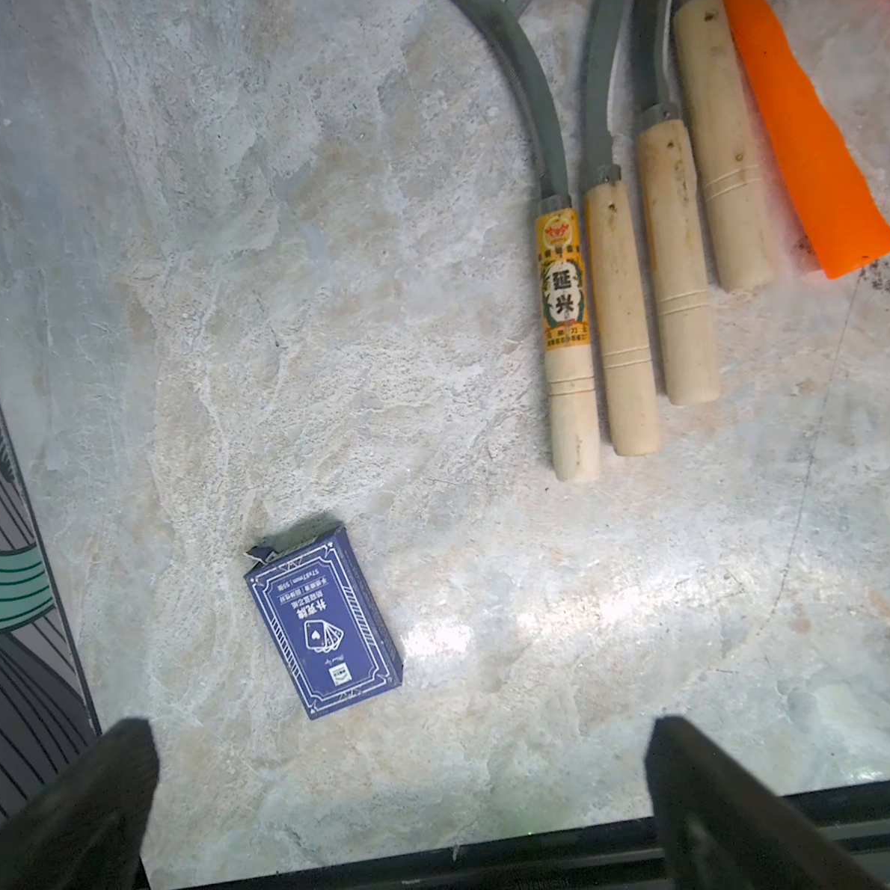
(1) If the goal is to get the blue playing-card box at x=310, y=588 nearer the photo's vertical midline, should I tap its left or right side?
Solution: left
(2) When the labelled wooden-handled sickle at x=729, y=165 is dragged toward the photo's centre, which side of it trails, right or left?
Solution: right
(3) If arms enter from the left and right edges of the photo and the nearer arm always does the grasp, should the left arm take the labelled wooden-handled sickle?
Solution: no
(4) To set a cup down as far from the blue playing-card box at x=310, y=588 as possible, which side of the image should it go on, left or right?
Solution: right
